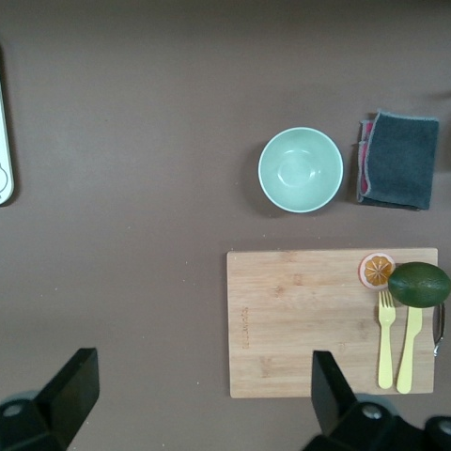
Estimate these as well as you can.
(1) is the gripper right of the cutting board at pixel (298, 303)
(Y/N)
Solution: N
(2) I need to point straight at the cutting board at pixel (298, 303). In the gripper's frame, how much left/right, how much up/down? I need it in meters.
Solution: right by 0.118 meters / down by 0.106 meters
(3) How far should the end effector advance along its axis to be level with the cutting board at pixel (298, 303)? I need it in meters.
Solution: approximately 0.395 meters
